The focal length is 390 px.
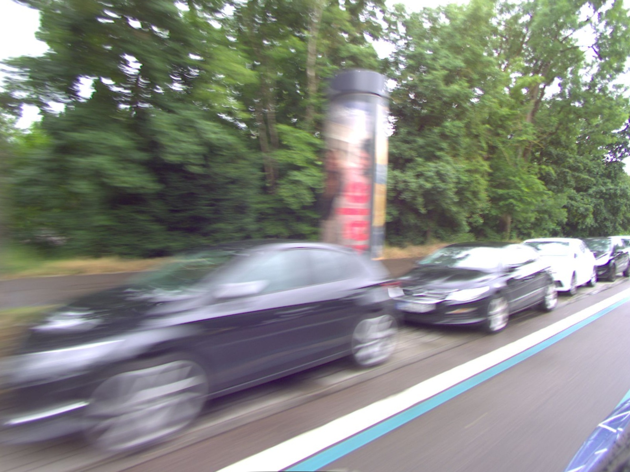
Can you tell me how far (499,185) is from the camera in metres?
25.1

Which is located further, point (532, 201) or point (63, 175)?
point (532, 201)

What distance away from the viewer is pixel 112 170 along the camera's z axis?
9.24 metres

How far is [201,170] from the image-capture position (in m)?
10.8

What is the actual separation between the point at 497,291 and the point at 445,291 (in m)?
0.87

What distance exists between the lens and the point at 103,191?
10.3 meters

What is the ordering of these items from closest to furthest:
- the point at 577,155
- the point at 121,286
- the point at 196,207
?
the point at 121,286 → the point at 196,207 → the point at 577,155

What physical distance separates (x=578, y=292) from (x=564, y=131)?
24.9 metres

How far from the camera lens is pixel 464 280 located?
6.09 m

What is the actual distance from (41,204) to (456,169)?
16571 millimetres

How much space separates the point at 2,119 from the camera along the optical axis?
4534 mm

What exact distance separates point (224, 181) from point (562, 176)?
33.7m

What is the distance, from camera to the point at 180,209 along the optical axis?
1240 cm

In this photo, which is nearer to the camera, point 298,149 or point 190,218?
point 190,218

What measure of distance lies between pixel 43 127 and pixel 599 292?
49.6ft

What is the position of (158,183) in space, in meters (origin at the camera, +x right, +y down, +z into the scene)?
(-4.51, -1.46, 11.05)

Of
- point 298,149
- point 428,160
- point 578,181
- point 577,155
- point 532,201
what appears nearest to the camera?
point 298,149

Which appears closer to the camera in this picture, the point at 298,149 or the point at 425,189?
the point at 298,149

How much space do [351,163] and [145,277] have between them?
557 centimetres

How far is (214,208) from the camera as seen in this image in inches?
471

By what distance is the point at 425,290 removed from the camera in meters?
6.25

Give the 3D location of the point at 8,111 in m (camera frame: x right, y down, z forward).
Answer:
(-3.53, -1.38, 4.33)

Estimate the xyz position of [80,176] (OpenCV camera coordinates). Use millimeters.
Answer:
(-5614, -1366, 9110)
